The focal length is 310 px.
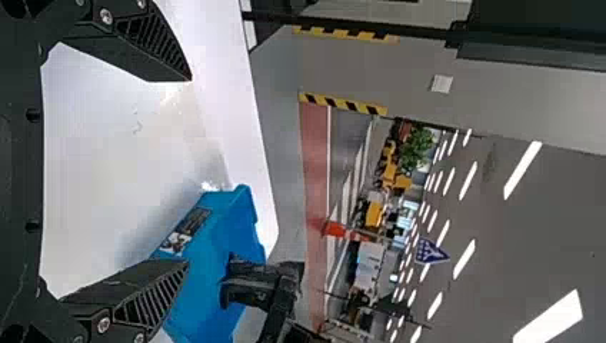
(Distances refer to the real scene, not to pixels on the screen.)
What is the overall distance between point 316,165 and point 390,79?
185.4cm

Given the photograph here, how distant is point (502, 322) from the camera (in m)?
3.905

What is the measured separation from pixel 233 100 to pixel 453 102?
2.170 meters

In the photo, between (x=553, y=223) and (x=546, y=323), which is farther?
(x=553, y=223)

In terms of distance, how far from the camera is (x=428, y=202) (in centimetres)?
940.3

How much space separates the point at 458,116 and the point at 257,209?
211.8 cm

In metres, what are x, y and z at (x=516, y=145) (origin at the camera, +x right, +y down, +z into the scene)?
(3.418, -0.407, 4.914)

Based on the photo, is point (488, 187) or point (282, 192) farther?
point (488, 187)

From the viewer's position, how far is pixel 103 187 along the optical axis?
359 millimetres

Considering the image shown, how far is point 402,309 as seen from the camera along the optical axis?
7.877 meters

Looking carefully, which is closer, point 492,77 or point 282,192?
point 492,77

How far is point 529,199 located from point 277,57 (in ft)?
12.535

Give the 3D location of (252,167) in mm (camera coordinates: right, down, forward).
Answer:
(-114, -5, 692)

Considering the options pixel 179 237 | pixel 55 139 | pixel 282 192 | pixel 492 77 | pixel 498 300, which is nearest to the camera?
pixel 55 139

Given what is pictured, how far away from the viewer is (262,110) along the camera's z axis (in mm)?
2293

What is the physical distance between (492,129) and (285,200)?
197.9cm

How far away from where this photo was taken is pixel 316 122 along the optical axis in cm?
357.5

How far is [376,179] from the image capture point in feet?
31.548

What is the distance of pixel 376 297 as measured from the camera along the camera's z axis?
808.3cm

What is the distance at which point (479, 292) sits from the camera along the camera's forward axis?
487.5 cm

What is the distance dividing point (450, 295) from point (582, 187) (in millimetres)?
3956

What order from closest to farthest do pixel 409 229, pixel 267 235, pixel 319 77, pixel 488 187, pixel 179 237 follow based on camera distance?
pixel 179 237 < pixel 267 235 < pixel 319 77 < pixel 488 187 < pixel 409 229

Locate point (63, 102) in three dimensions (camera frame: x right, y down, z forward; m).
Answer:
(-0.232, -0.066, 0.296)
